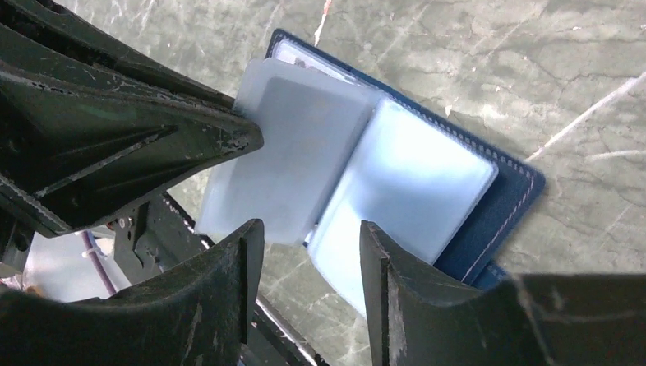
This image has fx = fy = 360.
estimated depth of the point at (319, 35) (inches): 7.6
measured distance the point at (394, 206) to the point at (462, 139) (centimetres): 4.1
